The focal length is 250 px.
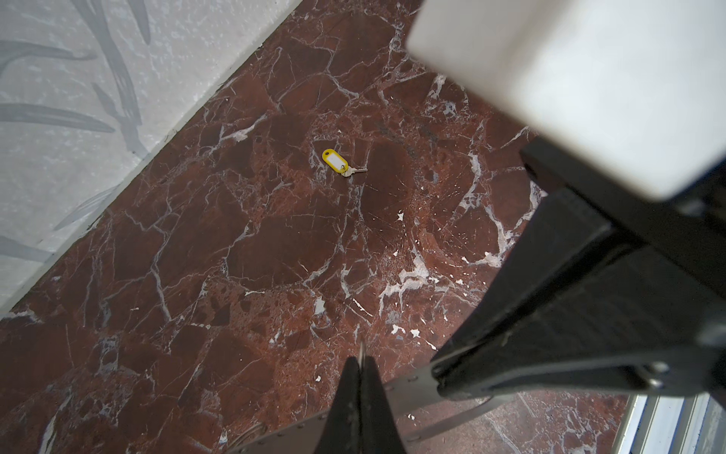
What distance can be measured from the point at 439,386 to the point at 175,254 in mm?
406

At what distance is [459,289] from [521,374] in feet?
0.842

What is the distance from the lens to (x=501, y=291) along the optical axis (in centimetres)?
8.7

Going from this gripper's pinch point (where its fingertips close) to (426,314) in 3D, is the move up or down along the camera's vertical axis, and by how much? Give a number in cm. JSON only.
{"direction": "down", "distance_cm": 5.2}

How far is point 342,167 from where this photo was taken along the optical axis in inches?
14.95

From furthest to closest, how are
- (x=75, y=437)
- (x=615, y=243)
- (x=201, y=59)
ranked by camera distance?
(x=201, y=59), (x=75, y=437), (x=615, y=243)

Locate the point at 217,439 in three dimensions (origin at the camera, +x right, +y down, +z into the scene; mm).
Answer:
(-168, 232, 297)

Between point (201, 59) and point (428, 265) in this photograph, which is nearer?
point (428, 265)

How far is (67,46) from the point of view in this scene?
32.2cm

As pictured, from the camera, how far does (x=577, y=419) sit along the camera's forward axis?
0.274m

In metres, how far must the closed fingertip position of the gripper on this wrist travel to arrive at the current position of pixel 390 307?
0.238

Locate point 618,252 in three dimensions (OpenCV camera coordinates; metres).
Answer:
(0.072, 0.007, 0.071)

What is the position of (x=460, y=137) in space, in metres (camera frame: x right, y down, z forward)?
(0.151, -0.127, 0.389)

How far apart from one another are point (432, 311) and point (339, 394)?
26.8 centimetres

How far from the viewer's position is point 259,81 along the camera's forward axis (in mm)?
457

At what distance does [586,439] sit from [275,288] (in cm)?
38.6

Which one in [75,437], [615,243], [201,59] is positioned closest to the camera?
[615,243]

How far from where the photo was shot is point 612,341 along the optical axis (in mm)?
61

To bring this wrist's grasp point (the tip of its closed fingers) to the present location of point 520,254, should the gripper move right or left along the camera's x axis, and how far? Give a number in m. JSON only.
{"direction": "right", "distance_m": 0.054}

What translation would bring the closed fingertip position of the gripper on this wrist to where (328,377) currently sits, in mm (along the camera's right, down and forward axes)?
(-40, 119, 212)

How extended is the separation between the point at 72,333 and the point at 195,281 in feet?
0.579

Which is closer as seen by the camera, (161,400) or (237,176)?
(161,400)

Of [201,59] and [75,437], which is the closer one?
[75,437]

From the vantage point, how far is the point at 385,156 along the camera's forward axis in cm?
39.0

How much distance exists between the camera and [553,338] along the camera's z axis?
71 millimetres

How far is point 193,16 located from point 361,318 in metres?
0.516

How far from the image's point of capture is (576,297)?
6.9 centimetres
